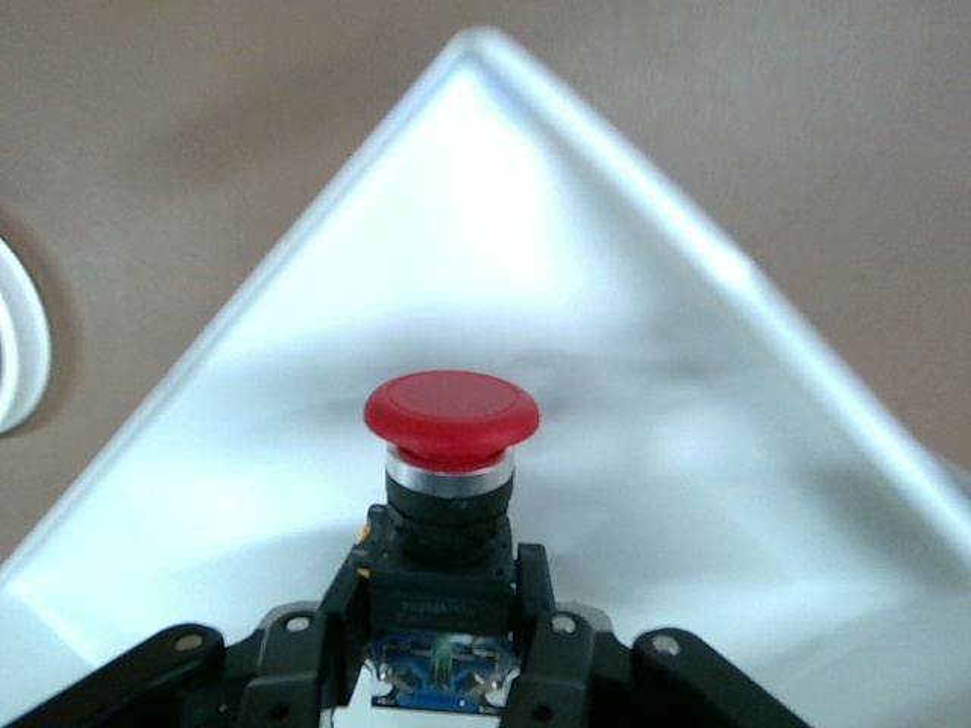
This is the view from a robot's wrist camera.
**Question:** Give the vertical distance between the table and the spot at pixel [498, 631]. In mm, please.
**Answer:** 194 mm

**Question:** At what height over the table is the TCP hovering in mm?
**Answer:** 169 mm

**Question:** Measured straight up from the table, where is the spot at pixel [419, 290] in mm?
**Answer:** 73 mm

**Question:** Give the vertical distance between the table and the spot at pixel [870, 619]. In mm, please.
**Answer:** 25 mm

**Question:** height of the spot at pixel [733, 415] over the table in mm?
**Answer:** 40 mm

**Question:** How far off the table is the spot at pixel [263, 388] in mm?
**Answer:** 75 mm

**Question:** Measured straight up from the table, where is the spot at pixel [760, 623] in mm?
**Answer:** 41 mm

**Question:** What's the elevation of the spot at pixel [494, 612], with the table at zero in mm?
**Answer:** 194 mm

